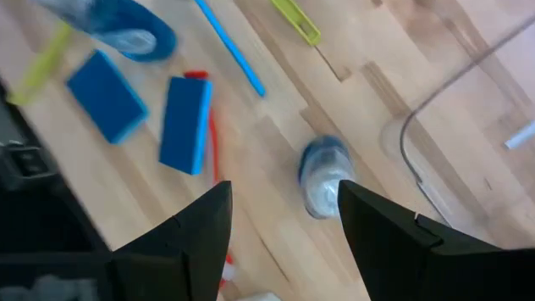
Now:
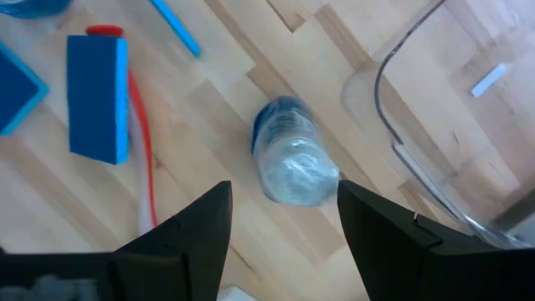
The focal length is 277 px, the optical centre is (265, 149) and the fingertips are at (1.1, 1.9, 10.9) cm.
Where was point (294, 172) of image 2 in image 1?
[328, 191]
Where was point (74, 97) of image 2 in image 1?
[167, 121]
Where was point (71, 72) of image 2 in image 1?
[169, 103]
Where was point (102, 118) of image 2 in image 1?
[187, 139]
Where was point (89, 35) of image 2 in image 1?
[185, 77]
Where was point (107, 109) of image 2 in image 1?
[191, 133]
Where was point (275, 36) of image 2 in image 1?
[326, 84]
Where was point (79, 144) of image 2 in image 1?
[166, 156]
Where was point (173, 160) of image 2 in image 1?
[235, 177]
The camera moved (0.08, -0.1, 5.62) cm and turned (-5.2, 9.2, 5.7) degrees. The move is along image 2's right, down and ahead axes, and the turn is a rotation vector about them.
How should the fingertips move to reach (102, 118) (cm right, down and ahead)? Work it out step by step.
Same point in image 1: (187, 139)
Lens distortion: small
Without the rotation = (187, 139) rotated by (5.2, -9.2, -5.7) degrees = (134, 123)
Parallax in x = 134 - 102 = 32 px
Pixels from centre = 134 - 265 = -131 px
Depth = (focal length * move right - pixels from centre * move ahead) / parallax = (277 * 0.08 - (-131) * 5.62) / 32 = (22.16 - (-736.22)) / 32 = 758.38 / 32 = 23.7 cm
Right of the camera: about -14.1 cm
Down from the camera: about -2.7 cm
Offset = (right, down, depth) - fingertips = (-14.1, -2.7, 23.7) - (1.1, 1.9, 10.9) = (-15.2, -4.6, 12.8) cm
Is that point where the fingertips would close? no
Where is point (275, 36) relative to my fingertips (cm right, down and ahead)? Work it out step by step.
Same point in image 1: (326, 84)
Lens distortion: small
Without the rotation = (326, 84) rotated by (5.2, -9.2, -5.7) degrees = (274, 55)
Parallax in y = 55 - 36 = 19 px
Pixels from centre = 55 - 149 = -94 px
Depth = (focal length * move down - pixels from centre * move ahead) / parallax = (277 * (-0.1) - (-94) * 5.62) / 19 = (-27.7 - (-528.28)) / 19 = 500.58 / 19 = 26.3 cm
Right of the camera = (x - centre x) * depth / focal length = (275 - 265) * 26.3 / 277 = 0.9 cm
Down from the camera = (y - centre y) * depth / focal length = (36 - 149) * 26.3 / 277 = -10.7 cm
Offset = (right, down, depth) - fingertips = (0.9, -10.7, 26.3) - (1.1, 1.9, 10.9) = (-0.2, -12.6, 15.4) cm
Is that point where the fingertips would close? no
